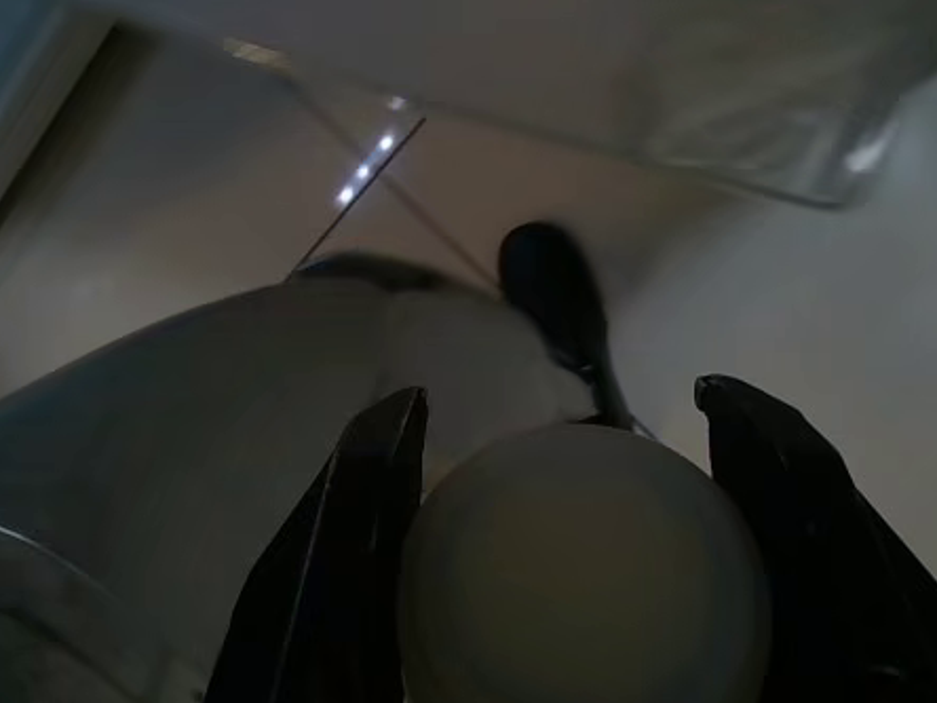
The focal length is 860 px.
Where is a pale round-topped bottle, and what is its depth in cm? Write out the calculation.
Position in the image: (585, 596)
Opposite edges: (399, 600), (769, 600)
Size in the image = 769 - 399 = 370 px
Physical size ≈ 3.4 cm
Distance = focal length · physical size / size in the image = 860 · 3.4 / 370 = 7.9 cm
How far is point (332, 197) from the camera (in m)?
0.666
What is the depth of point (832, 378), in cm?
57.3
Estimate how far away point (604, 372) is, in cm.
61.5
